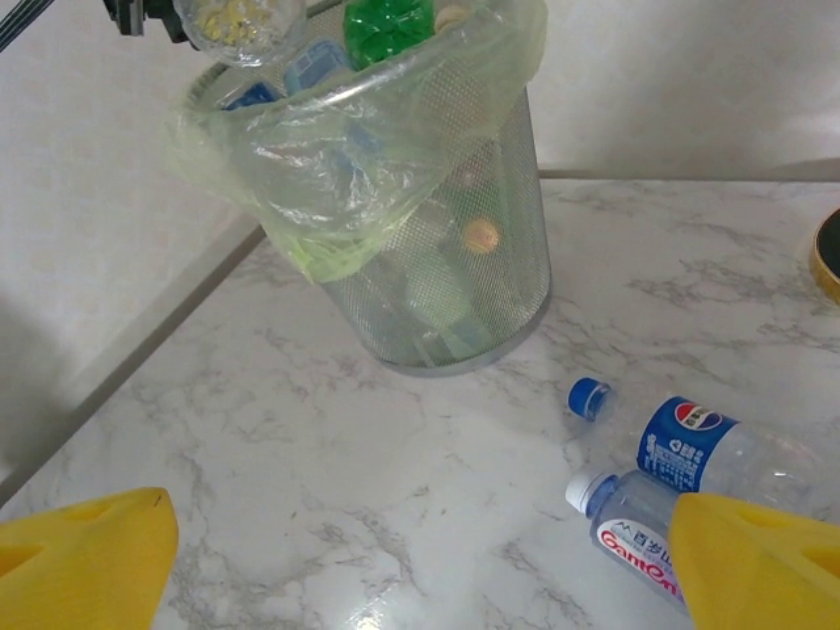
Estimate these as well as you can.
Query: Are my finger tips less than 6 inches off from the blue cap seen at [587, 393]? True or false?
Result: False
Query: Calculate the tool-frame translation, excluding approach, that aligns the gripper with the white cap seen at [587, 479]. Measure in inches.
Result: 4.2 to the right, then 6.4 down
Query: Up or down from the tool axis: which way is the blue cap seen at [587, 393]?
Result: down
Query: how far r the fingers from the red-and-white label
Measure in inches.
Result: 9.9
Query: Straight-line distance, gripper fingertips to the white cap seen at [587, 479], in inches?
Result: 10.7
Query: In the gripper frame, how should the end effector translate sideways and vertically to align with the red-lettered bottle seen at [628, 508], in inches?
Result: 4.8 to the right, then 6.2 down
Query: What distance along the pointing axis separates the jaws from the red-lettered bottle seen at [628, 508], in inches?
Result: 6.4
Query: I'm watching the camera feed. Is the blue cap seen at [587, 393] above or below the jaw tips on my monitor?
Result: Above
